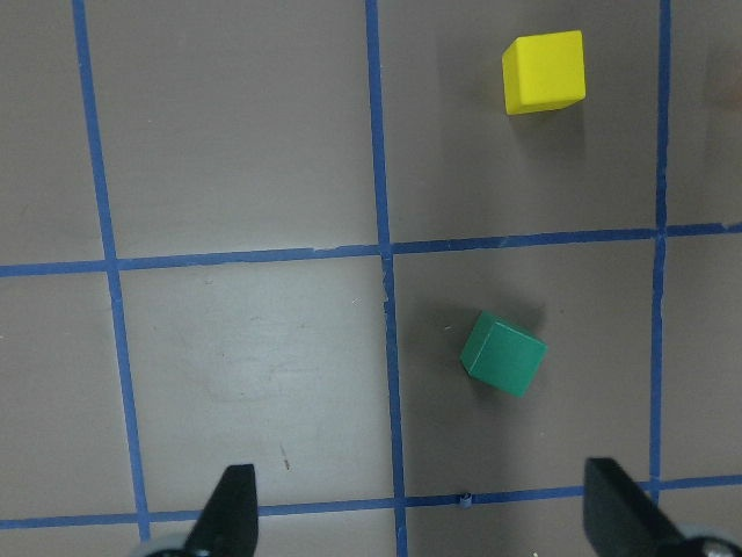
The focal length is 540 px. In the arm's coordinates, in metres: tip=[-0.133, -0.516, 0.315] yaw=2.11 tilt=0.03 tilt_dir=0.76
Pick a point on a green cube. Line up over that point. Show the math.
Green cube: pixel (501, 354)
Where the gripper would land: (385, 296)
Error right in the image ≈ 0.092 m
Error up in the image ≈ -0.041 m
Image right, in the arm's axes = (cos(yaw), sin(yaw)) = (cos(2.11), sin(2.11)) = (-0.513, 0.858)
Image up, in the arm's axes = (-sin(yaw), cos(yaw)) = (-0.858, -0.513)
Move = error right × image right + error up × image up = 0.092 × (-0.513, 0.858) + (-0.041) × (-0.858, -0.513) = (-0.012, 0.100) m
Goal = tip + move = (-0.133, -0.516) + (-0.012, 0.100) = (-0.145, -0.416) m
Length of the move = √((-0.012)² + 0.100²) = 0.101 m
Already lined up (within 0.02 m)? 0.101 ≥ 0.02, so no
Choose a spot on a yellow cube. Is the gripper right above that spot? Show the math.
Yellow cube: pixel (542, 64)
Where the gripper would land: (385, 296)
Error right in the image ≈ 0.120 m
Error up in the image ≈ 0.185 m
Image right, in the arm's axes = (cos(yaw), sin(yaw)) = (cos(2.11), sin(2.11)) = (-0.513, 0.858)
Image up, in the arm's axes = (-sin(yaw), cos(yaw)) = (-0.858, -0.513)
Move = error right × image right + error up × image up = 0.120 × (-0.513, 0.858) + 0.185 × (-0.858, -0.513) = (-0.220, 0.008) m
Goal = tip + move = (-0.133, -0.516) + (-0.220, 0.008) = (-0.353, -0.508) m
Length of the move = √((-0.220)² + 0.008²) = 0.220 m
Lined up (within 0.02 m)? 0.220 ≥ 0.02, so no
